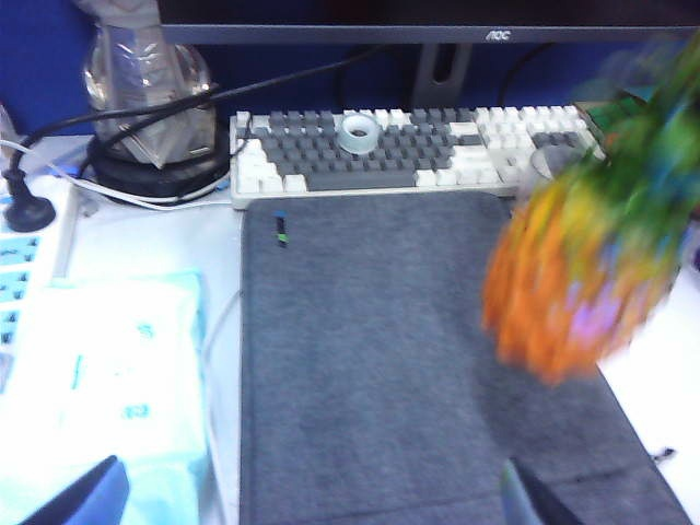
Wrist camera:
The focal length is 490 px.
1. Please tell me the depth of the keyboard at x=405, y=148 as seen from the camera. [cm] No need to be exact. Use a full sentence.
Seen from the camera, the keyboard at x=405, y=148 lies at a depth of 56 cm.
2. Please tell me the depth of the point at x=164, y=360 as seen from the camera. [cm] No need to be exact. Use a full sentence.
Seen from the camera, the point at x=164, y=360 lies at a depth of 33 cm.
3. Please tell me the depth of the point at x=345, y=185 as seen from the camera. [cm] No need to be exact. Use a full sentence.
Seen from the camera, the point at x=345, y=185 lies at a depth of 52 cm.
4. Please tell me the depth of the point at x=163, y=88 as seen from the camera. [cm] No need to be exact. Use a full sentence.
Seen from the camera, the point at x=163, y=88 lies at a depth of 48 cm.
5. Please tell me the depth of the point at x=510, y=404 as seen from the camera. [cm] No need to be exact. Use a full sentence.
Seen from the camera, the point at x=510, y=404 lies at a depth of 36 cm.
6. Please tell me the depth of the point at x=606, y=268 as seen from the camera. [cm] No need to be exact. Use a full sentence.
Seen from the camera, the point at x=606, y=268 lies at a depth of 26 cm.
